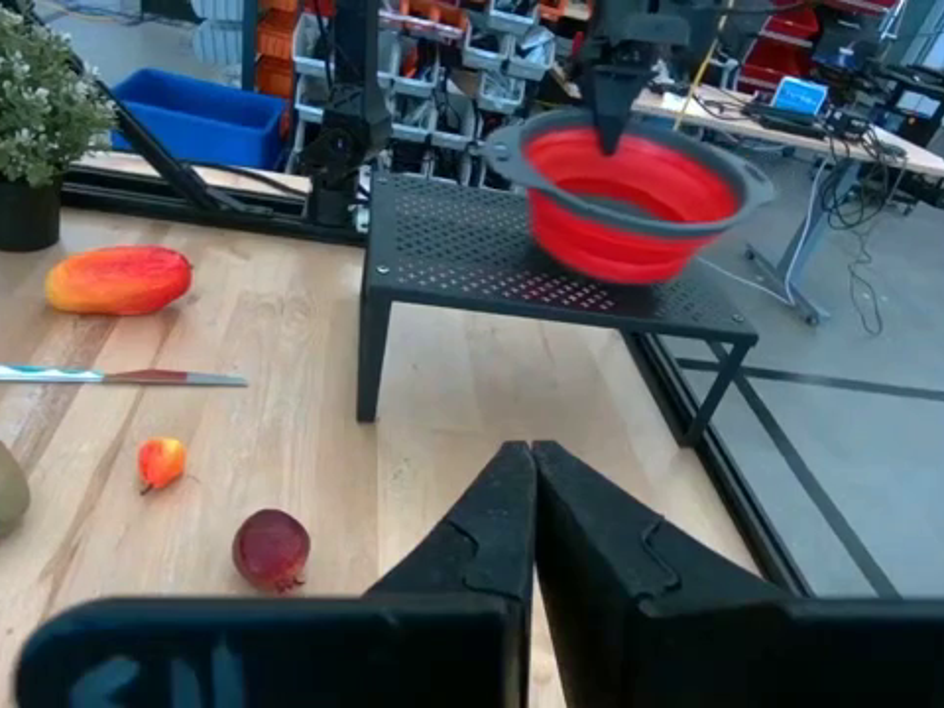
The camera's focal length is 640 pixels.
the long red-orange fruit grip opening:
60 mm
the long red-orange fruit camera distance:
552 mm
